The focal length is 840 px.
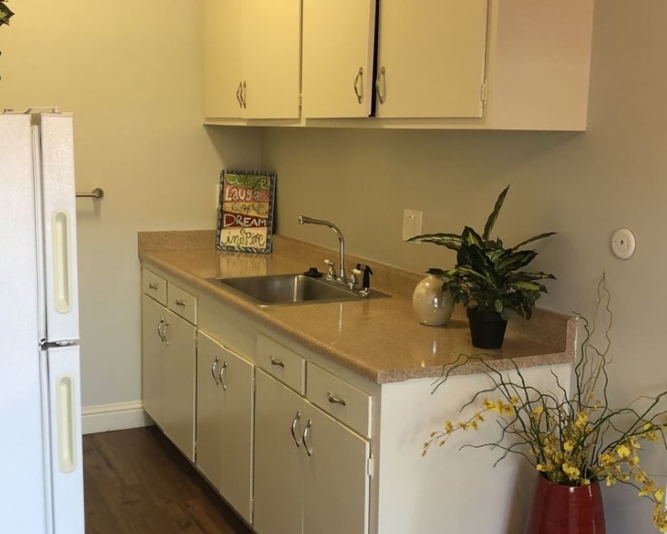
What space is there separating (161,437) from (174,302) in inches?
31.9

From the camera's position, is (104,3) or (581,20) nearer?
(581,20)

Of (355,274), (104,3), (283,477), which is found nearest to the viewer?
(283,477)

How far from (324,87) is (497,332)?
1049mm

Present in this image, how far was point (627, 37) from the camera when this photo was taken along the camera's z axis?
209cm

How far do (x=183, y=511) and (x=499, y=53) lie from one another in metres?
2.13

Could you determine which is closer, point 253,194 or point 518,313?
point 518,313

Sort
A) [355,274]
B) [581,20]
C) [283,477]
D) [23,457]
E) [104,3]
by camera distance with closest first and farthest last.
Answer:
[23,457], [581,20], [283,477], [355,274], [104,3]

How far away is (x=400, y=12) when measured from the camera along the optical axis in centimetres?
239

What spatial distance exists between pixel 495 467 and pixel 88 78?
8.48 ft

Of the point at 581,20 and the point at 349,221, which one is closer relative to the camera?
the point at 581,20

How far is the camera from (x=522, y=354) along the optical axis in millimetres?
2249

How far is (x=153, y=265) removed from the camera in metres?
3.84

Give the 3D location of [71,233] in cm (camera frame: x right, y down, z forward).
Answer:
(-55, -7, 174)

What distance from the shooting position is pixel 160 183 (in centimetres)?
402

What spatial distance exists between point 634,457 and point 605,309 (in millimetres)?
388

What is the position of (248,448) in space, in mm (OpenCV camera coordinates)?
(-288, 617, 2853)

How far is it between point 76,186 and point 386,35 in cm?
196

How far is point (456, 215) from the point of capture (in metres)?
2.78

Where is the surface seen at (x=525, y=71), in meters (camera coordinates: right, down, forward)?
(0.48, -0.48, 2.11)

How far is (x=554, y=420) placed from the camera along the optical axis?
2.19 meters

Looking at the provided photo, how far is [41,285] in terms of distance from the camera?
1720 millimetres

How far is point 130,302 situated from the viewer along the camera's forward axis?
4.04 meters
